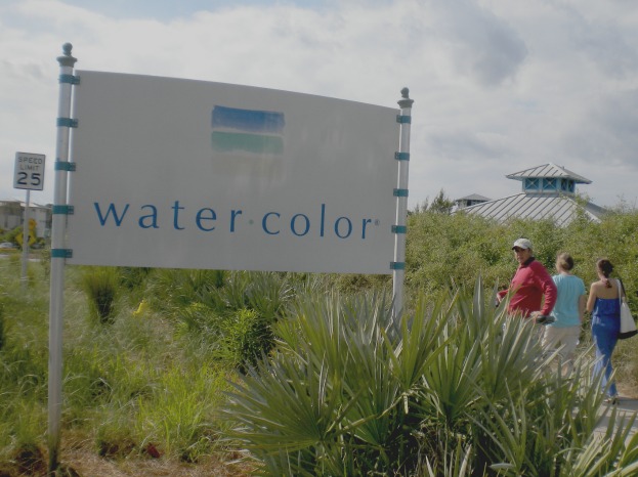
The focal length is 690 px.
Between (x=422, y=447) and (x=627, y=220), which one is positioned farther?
(x=627, y=220)

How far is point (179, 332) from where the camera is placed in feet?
26.6

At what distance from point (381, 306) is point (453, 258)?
8.54m

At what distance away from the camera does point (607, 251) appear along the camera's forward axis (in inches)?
414

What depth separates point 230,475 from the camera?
4.45m

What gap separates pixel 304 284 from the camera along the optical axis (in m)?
10.2

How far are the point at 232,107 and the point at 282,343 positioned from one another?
6.02ft

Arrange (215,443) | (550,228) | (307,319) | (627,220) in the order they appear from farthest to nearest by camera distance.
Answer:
(550,228) > (627,220) > (215,443) > (307,319)

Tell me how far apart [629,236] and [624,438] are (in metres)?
8.25

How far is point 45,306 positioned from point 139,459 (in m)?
2.66

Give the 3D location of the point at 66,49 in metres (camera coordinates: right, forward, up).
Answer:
(-1.77, 4.84, 1.32)

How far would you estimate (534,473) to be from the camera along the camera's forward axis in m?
2.94

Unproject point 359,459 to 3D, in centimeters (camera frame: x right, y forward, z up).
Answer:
(20, 335, -107)

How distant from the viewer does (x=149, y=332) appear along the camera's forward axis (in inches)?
296

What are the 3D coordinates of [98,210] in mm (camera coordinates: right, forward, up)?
(-1551, 4875, 198)

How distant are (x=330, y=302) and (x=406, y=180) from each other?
6.46 feet

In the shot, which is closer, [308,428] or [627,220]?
[308,428]

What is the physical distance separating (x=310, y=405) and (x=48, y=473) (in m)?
2.03

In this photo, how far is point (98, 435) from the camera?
15.3 ft

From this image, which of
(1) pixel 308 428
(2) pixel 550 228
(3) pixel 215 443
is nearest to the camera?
(1) pixel 308 428

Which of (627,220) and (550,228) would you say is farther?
(550,228)

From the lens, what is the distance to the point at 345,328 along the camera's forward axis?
3.89 metres

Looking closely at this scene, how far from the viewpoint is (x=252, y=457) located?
3756mm
